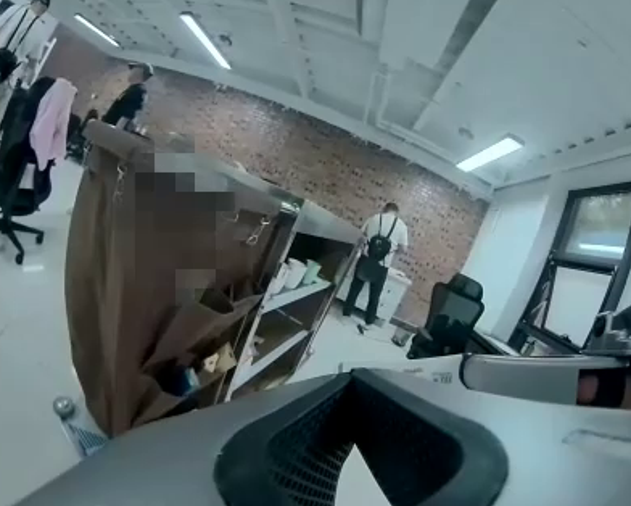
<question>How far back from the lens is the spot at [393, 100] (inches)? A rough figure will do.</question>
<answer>103</answer>
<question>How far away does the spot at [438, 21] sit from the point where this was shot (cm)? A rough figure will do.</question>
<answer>105</answer>
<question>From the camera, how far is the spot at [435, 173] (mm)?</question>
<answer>3250</answer>
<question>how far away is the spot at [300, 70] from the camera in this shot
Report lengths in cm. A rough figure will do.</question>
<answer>280</answer>
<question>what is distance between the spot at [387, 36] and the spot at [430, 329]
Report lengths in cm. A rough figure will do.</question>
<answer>235</answer>
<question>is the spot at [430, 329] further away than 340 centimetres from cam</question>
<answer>No.</answer>
